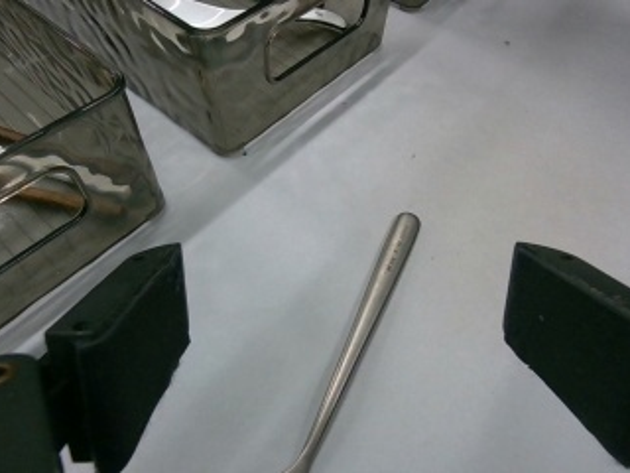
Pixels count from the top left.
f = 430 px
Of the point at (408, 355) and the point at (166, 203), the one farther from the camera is the point at (166, 203).
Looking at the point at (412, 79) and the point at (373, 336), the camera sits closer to the point at (373, 336).
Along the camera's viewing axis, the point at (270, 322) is 19 cm out.
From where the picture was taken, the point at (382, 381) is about 18 cm away.
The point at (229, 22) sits 18 cm from the camera.
